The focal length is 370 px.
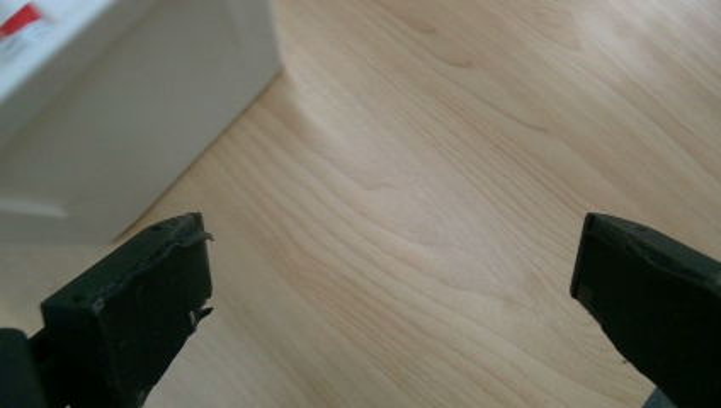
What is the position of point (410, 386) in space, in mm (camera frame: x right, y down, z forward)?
(29, 104, 208)

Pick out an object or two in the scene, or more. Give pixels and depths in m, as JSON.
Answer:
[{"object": "tube", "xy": [21, 21], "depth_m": 0.220}]

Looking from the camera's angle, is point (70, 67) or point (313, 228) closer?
point (70, 67)

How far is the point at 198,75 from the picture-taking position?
0.162m

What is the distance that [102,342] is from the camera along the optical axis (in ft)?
0.182

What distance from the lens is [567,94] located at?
9.47 inches

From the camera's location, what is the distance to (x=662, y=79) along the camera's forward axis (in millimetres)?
247

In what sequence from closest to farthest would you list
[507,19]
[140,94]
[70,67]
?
[70,67] < [140,94] < [507,19]

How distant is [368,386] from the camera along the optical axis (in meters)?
0.207

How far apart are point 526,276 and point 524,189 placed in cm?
5.3

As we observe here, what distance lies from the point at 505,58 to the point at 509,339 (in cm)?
17.7

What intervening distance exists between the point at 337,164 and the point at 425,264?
8.0 cm

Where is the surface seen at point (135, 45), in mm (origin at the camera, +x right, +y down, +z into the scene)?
(-75, -53, 123)

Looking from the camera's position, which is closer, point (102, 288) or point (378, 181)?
point (102, 288)

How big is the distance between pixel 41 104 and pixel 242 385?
0.163 m

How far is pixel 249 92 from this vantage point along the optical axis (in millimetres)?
211

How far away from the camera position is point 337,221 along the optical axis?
0.719ft

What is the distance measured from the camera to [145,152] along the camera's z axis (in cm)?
17.1
